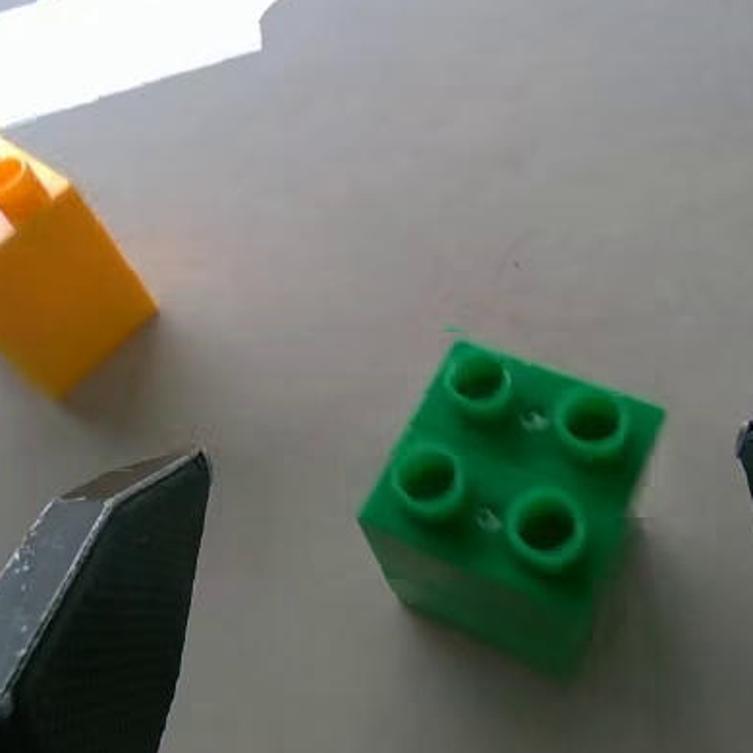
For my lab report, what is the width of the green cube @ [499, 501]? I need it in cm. Looks like 3.0cm.
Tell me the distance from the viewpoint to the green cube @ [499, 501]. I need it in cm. Approximately 9.4cm.
